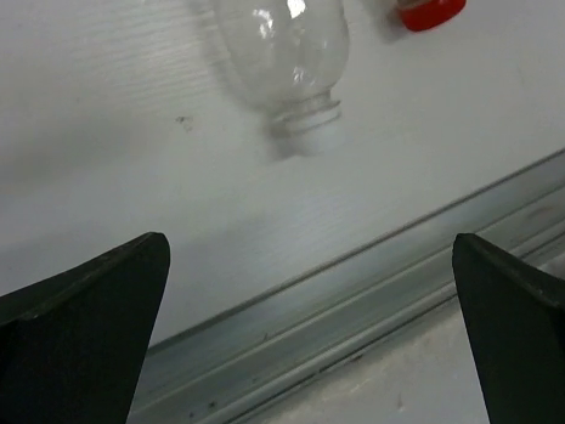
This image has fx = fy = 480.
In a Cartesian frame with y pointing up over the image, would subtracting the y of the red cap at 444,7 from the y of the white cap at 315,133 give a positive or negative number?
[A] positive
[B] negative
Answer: B
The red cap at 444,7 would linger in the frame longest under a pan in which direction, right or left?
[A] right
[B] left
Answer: A
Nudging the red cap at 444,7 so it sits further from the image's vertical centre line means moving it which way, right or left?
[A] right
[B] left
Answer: A
